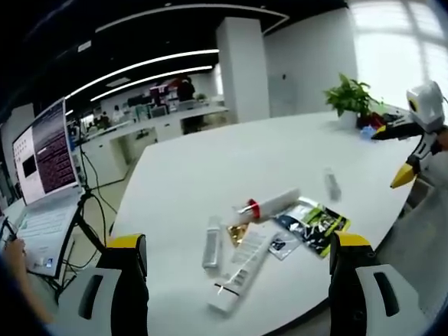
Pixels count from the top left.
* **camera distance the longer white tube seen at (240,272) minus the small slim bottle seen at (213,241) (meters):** -0.065
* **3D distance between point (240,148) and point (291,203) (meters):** 0.420
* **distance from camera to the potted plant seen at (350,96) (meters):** 0.733
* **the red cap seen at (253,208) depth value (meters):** 0.330
